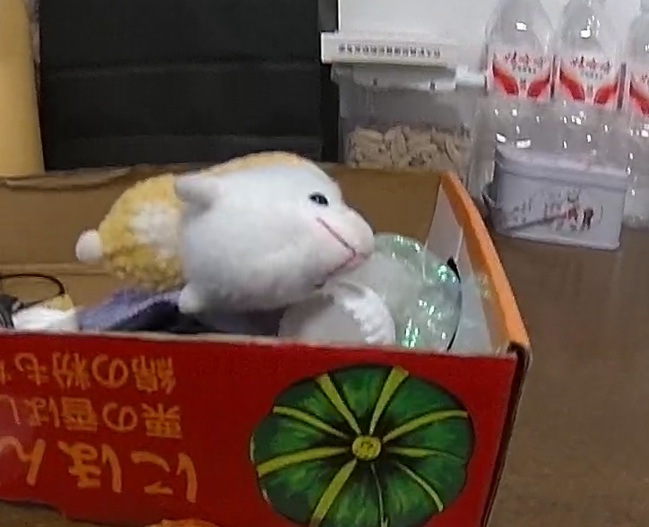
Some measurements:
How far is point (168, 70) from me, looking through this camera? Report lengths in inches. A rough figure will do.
Approx. 21in.
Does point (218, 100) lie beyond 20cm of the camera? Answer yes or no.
Yes.
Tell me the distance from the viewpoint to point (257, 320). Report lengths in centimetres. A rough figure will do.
Approx. 22cm.
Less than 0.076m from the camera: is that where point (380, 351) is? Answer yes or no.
No.
